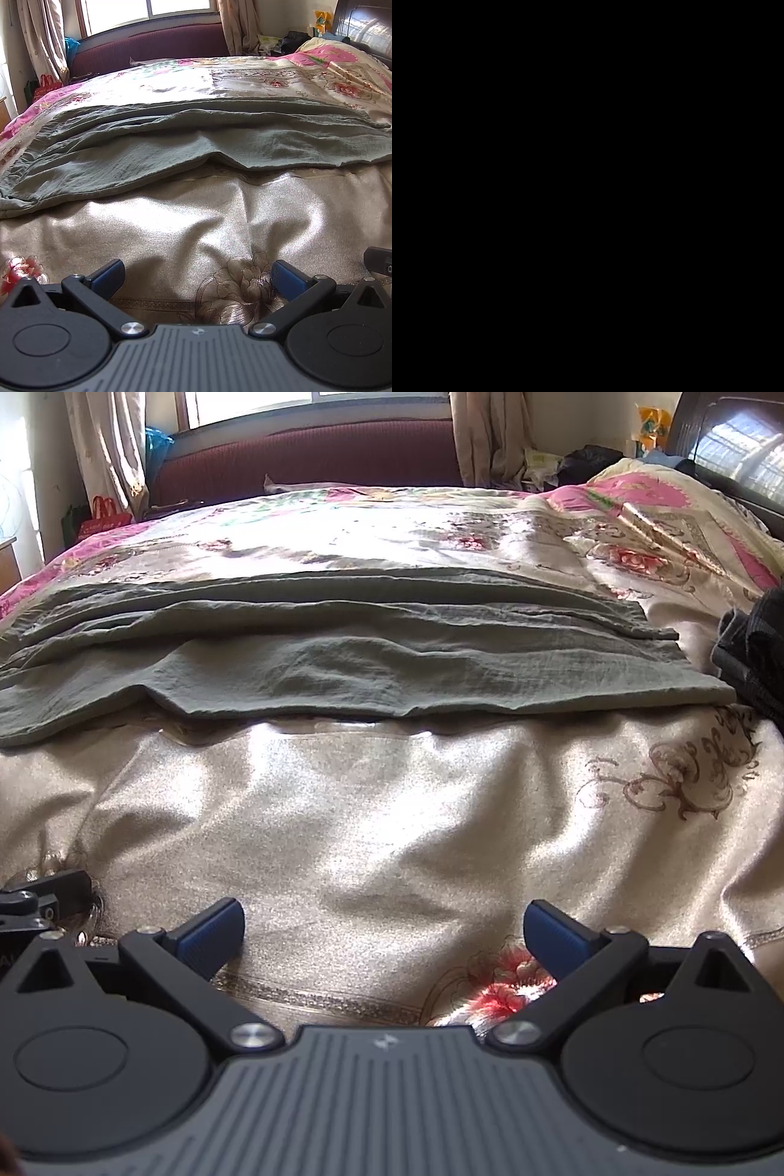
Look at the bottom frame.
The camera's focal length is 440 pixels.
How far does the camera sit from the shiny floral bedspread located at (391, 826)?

Looks like 7.6 inches.

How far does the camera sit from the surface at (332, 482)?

Looks like 69.3 inches.

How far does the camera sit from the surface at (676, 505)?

Looks like 25.0 inches.

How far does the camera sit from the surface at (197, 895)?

Looks like 6.3 inches.

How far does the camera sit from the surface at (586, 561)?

Looks like 22.7 inches.

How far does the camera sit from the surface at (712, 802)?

Looks like 7.9 inches.

